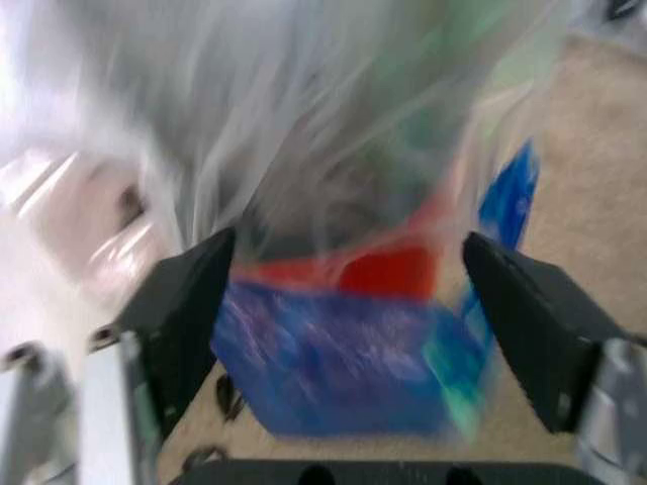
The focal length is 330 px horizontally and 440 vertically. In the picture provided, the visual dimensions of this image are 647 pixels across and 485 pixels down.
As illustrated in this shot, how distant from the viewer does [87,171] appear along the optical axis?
0.31 metres

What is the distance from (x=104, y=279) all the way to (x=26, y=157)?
0.11 m

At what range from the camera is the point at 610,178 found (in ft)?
1.60

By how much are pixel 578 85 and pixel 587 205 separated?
24.5 centimetres

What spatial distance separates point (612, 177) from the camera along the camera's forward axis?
1.600 ft

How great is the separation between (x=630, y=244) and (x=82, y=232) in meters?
0.64

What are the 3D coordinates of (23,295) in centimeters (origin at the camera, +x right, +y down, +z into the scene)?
(-30.2, 3.7, 32.9)

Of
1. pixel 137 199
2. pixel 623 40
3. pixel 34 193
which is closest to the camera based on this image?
pixel 34 193

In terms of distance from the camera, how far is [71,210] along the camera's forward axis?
30.5 centimetres

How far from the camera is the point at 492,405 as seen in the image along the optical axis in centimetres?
37.8

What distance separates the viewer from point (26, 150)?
0.902 ft

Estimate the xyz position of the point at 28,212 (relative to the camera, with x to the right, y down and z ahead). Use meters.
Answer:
(-0.255, -0.022, 0.282)

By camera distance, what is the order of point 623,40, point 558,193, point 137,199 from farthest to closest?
point 623,40 > point 558,193 > point 137,199

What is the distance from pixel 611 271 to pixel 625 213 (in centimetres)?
8.3

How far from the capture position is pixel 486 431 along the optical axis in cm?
36.6

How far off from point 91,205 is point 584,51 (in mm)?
864

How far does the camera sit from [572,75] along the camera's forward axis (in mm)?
631

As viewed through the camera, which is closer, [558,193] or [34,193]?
[34,193]

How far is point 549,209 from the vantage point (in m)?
0.49

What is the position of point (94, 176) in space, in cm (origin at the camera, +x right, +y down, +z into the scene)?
(-22.0, -5.0, 31.3)

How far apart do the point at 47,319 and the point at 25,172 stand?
0.13 metres

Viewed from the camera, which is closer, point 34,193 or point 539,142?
point 34,193
